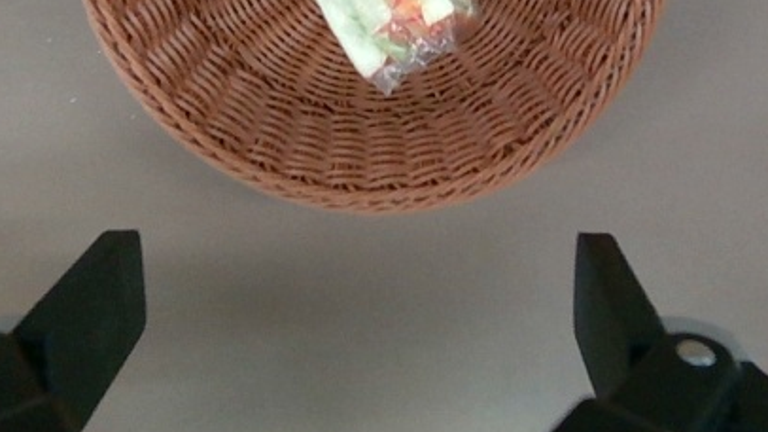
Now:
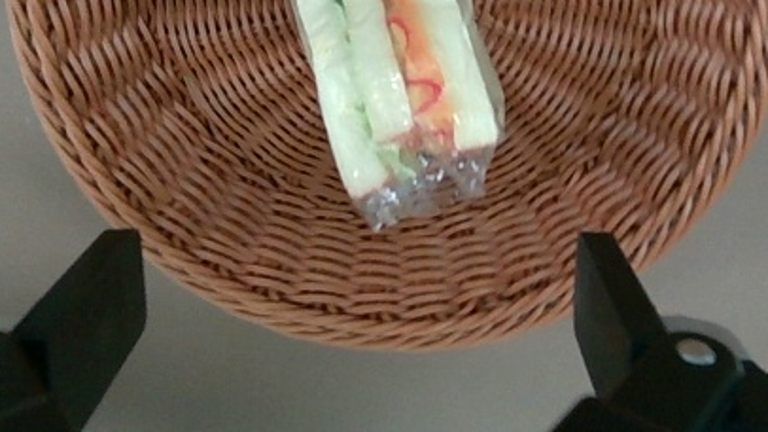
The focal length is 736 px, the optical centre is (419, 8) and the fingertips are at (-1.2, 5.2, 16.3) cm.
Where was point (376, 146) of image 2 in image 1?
[371, 38]
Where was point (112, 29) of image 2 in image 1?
[173, 27]
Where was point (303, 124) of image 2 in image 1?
[336, 57]
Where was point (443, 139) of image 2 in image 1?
[419, 22]
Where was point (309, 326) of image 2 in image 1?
[383, 203]
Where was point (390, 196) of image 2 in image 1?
[391, 69]
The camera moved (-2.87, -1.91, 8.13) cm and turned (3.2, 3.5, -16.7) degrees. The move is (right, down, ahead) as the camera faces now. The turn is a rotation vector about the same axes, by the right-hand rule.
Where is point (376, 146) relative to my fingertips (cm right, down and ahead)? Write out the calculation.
In image 1: (371, 38)
Lens distortion: small
Corrected for the turn = (371, 38) rotated by (-3.2, -3.5, 16.7) degrees = (313, 57)
Shift in y = 57 - 146 = -89 px
Pixels from centre = 57 - 8 = 49 px
Depth = (focal length * move down - pixels from centre * move ahead) / shift = (736 * (-1.91) - 49 * 8.13) / (-89) = (-1405.76 - 398.37) / (-89) = -1804.13 / (-89) = 20.3 cm
Right of the camera = (x - centre x) * depth / focal length = (376 - 419) * 20.3 / 736 = -1.2 cm
Down from the camera = (y - centre y) * depth / focal length = (146 - 8) * 20.3 / 736 = 3.8 cm
Offset = (right, down, depth) - fingertips = (-1.2, 3.8, 20.3) - (-1.2, 5.2, 16.3) = (0.0, -1.4, 4.0) cm
Would the fingertips close on that exact spot? no
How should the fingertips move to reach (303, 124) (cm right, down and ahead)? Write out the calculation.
In image 1: (336, 57)
Lens distortion: small
Corrected for the turn = (336, 57) rotated by (-3.2, -3.5, 16.7) degrees = (273, 66)
Shift in y = 66 - 124 = -58 px
Pixels from centre = 66 - 8 = 58 px
Depth = (focal length * move down - pixels from centre * move ahead) / shift = (736 * (-1.91) - 58 * 8.13) / (-58) = (-1405.76 - 471.54) / (-58) = -1877.3 / (-58) = 32.4 cm
Right of the camera = (x - centre x) * depth / focal length = (303 - 419) * 32.4 / 736 = -5.1 cm
Down from the camera = (y - centre y) * depth / focal length = (124 - 8) * 32.4 / 736 = 5.1 cm
Offset = (right, down, depth) - fingertips = (-5.1, 5.1, 32.4) - (-1.2, 5.2, 16.3) = (-3.9, -0.1, 16.1) cm
Would the fingertips close on that exact spot? no
